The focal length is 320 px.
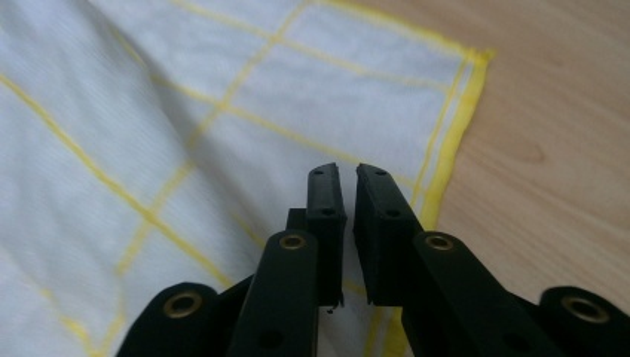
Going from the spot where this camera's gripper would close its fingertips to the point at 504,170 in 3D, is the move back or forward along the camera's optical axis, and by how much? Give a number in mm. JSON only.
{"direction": "forward", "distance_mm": 22}

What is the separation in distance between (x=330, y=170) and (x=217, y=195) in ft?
0.112

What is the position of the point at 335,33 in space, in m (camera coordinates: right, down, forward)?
(0.011, -0.074, 0.164)

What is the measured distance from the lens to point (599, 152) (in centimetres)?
14.3

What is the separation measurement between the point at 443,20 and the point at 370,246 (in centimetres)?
15.3

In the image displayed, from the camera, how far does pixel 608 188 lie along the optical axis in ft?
0.443

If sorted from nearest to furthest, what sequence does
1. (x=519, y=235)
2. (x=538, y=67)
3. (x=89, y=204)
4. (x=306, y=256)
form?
(x=306, y=256) < (x=89, y=204) < (x=519, y=235) < (x=538, y=67)

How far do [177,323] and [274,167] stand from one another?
0.060m

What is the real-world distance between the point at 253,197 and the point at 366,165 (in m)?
0.036

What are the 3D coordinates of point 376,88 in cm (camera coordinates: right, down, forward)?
(2.9, -4.1, 14.9)

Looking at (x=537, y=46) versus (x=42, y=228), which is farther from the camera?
(x=537, y=46)

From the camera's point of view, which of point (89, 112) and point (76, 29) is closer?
point (89, 112)

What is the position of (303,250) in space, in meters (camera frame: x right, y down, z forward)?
(-0.002, 0.016, 0.070)

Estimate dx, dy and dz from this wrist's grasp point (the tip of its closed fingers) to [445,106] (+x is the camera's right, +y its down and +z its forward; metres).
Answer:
(0.051, -0.039, 0.034)

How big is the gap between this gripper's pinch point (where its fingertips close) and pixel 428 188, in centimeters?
3.9

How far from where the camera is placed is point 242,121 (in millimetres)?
128

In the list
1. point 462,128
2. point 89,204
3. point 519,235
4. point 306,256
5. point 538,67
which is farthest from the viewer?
point 538,67

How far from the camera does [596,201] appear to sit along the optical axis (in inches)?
5.18

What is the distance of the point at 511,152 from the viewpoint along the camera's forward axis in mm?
139

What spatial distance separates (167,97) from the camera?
12.3cm

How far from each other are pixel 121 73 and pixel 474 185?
5.56 inches

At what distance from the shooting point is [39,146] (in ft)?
0.317

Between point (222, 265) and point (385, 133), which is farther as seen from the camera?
point (385, 133)

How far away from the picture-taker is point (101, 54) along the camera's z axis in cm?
12.0

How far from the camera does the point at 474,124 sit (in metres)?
0.145

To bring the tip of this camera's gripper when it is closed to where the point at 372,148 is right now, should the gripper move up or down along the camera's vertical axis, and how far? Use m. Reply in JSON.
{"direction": "up", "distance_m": 0.018}

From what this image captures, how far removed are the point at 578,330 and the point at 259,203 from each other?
0.078m
